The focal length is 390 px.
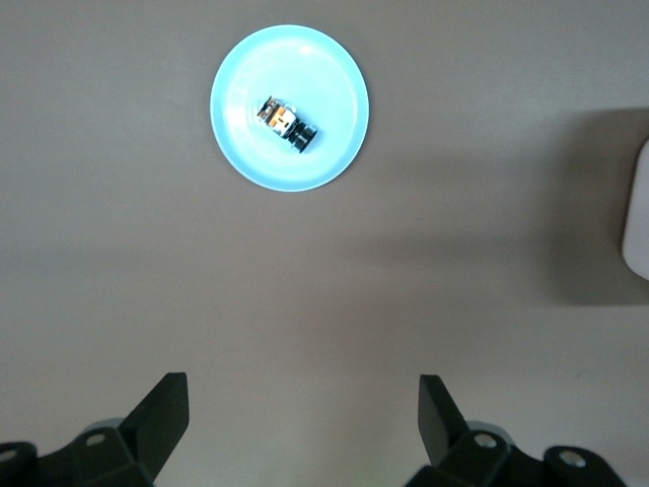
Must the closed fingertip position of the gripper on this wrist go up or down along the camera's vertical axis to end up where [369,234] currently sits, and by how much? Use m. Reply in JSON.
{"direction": "up", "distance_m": 0.079}

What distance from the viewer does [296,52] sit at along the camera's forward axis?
0.449 meters

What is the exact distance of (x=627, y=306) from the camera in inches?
21.11

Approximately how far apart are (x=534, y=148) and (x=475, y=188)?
0.278 ft

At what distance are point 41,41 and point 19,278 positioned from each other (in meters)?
0.308

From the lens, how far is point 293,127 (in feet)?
1.455

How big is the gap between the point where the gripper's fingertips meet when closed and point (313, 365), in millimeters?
417

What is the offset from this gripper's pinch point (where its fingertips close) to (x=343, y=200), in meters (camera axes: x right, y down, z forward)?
(0.030, -0.123, 0.337)

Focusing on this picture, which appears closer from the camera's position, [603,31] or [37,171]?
[603,31]

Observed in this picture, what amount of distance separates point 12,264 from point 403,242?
53.0 centimetres

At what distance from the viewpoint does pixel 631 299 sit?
1.750 ft

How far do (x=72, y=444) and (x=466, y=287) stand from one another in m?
0.499

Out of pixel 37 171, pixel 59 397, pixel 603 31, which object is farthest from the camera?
pixel 59 397

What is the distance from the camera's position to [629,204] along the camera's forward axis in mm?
490

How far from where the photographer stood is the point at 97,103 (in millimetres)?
474

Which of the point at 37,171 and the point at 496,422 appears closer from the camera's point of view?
the point at 37,171

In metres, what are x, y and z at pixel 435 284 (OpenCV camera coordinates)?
(0.146, 0.050, 0.531)

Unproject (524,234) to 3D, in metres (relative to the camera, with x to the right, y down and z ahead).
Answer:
(0.257, -0.017, 0.510)

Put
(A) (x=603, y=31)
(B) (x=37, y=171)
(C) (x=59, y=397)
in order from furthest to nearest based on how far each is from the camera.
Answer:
(C) (x=59, y=397)
(B) (x=37, y=171)
(A) (x=603, y=31)

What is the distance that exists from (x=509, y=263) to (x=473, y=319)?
91mm

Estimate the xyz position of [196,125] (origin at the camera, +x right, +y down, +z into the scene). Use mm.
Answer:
(-161, -150, 479)

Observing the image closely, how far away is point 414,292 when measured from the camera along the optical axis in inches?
21.03

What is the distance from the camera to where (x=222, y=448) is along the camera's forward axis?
609 mm

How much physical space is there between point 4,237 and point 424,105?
57.3 centimetres

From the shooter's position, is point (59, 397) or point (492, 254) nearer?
point (492, 254)

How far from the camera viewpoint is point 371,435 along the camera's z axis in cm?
59.9

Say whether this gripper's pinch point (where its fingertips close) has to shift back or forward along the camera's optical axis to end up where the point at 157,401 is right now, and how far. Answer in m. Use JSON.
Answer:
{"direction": "back", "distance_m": 0.039}
